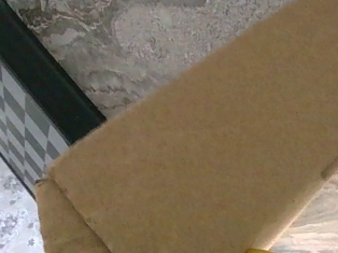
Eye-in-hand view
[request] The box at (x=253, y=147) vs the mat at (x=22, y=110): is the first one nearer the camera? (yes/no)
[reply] Yes.
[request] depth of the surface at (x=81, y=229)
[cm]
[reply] ~9 cm.
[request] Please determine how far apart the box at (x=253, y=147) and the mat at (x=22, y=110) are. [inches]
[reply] ~16 in.
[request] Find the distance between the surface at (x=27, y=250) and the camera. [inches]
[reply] ~31 in.
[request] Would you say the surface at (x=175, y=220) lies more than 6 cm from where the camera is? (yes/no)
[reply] Yes.
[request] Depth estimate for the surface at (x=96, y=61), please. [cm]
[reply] ~35 cm.
